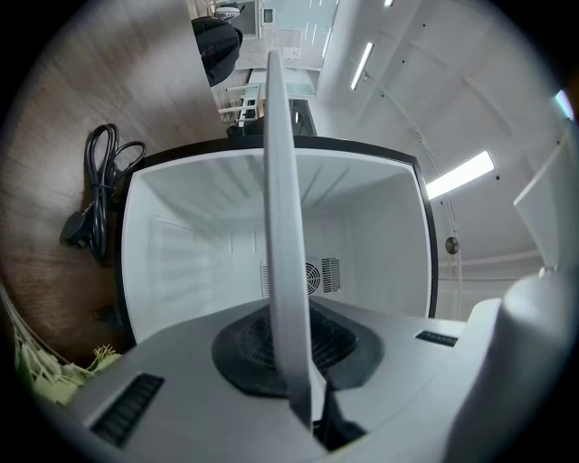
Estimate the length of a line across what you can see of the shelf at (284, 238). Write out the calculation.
Real size ≈ 1.9 cm
Endpoints: (266, 240), (303, 236)
Size in pixels = √((303 - 266)² + (240 - 236)²) = 37 px
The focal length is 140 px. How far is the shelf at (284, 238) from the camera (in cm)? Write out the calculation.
Depth = focal length · real size / size in pixels = 140 · 1.9 / 37 = 7.2 cm
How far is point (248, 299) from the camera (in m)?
0.297
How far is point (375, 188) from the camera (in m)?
0.212
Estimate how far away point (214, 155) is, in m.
0.130
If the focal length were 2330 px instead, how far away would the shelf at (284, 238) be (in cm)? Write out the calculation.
Depth = focal length · real size / size in pixels = 2330 · 1.9 / 37 = 119.6 cm
